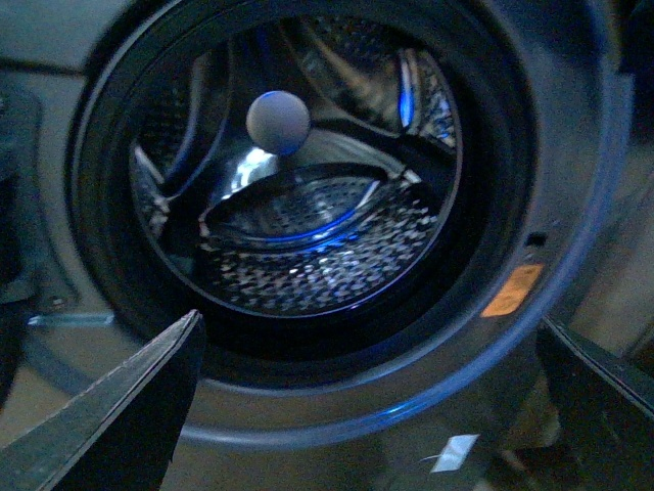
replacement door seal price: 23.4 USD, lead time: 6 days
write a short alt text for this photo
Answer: A robot gripper faces the open front of a washing machine with a perforated metal drum.
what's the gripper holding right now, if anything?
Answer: nothing, the fingers are open
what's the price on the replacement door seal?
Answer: The replacement door seal costs 23.4 USD.
What depth does the camera see point [310, 440] at? Roughly is fine.
Answer: about 17 inches
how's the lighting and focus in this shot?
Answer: It's dim with a blue tint, and the image is a bit soft and grainy.
Identify the one closer to the camera: point [416, 361] or point [109, 417].
Answer: point [109, 417]
Is the orange sticker at [513, 289] more than 40 inches from where the picture was taken? (yes/no)
Answer: no
